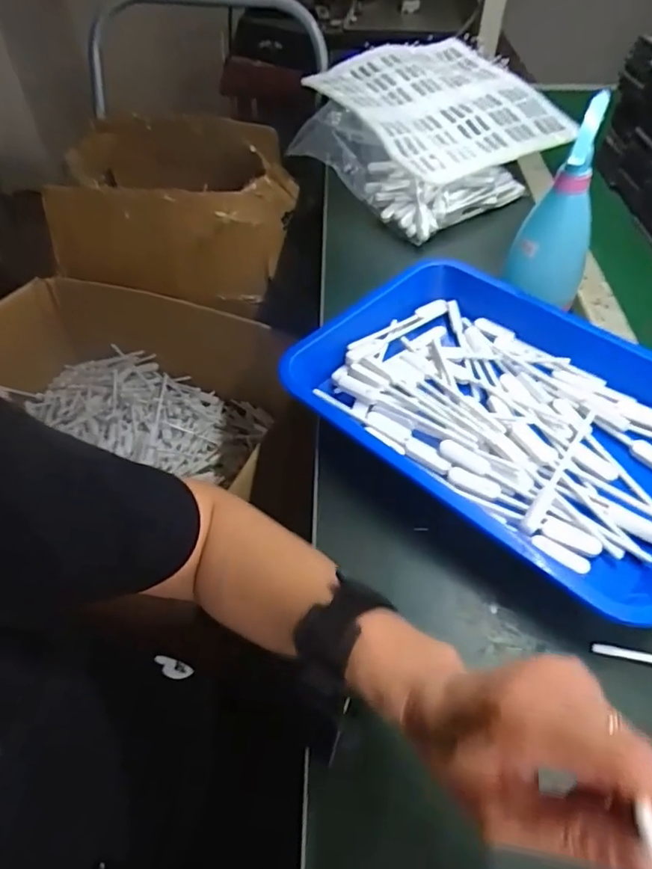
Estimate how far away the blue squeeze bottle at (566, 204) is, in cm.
55.8
